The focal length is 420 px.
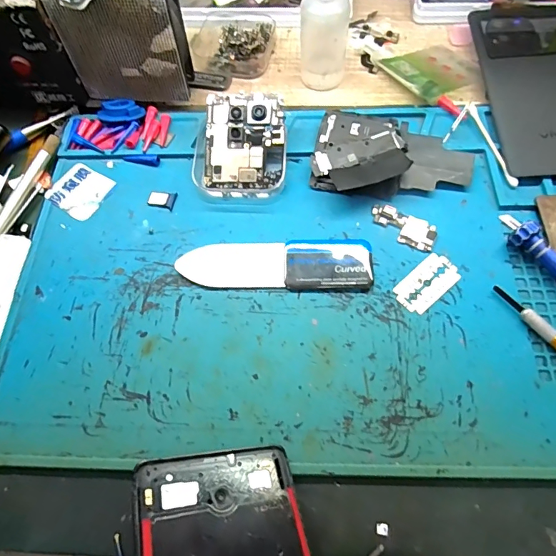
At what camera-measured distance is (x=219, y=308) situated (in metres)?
0.255

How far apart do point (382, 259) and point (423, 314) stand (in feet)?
0.139

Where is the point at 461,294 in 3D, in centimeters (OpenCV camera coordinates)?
(11.0, 1.0, 25.1)

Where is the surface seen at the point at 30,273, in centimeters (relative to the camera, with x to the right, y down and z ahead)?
(-16.1, -0.3, 27.1)

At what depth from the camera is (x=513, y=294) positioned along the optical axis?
0.813 ft

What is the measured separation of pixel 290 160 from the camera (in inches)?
11.78

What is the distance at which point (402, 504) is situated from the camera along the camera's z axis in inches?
8.17

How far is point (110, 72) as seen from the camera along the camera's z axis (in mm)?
309

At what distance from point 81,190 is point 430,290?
9.68 inches

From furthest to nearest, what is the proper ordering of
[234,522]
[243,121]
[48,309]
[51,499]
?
1. [243,121]
2. [48,309]
3. [51,499]
4. [234,522]

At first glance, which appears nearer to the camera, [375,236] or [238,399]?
[238,399]

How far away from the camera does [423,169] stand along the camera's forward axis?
0.924ft

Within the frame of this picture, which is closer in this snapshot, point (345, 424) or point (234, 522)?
point (234, 522)

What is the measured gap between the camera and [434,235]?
0.874 ft

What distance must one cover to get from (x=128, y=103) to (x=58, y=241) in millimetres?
118

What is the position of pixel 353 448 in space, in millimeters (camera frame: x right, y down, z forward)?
(39, 89, 217)

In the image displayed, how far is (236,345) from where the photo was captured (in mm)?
244

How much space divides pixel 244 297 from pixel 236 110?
130 mm

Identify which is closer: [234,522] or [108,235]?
[234,522]

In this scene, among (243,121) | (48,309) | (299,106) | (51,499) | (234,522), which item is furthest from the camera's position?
(299,106)

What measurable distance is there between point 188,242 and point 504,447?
0.709 feet

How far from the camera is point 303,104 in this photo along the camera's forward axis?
1.075ft

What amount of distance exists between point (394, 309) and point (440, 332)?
0.029 meters
